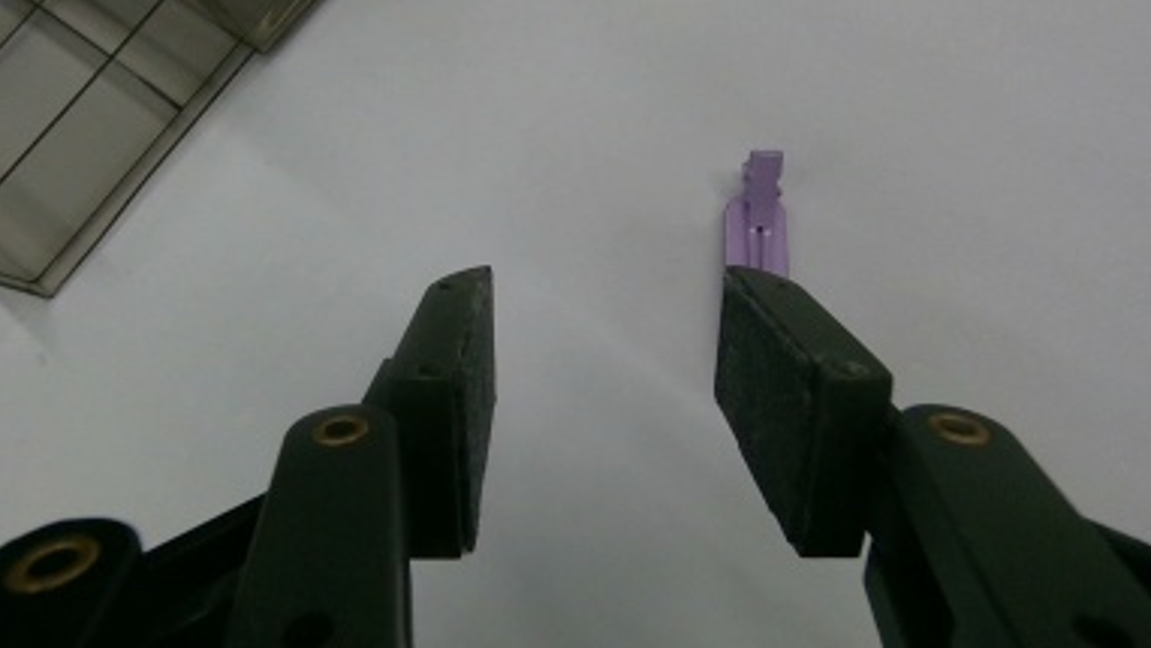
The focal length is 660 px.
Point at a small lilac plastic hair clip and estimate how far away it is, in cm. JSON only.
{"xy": [754, 209], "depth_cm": 16.7}
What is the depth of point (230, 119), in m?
0.194
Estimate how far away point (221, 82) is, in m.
0.196
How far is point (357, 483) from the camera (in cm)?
6.3
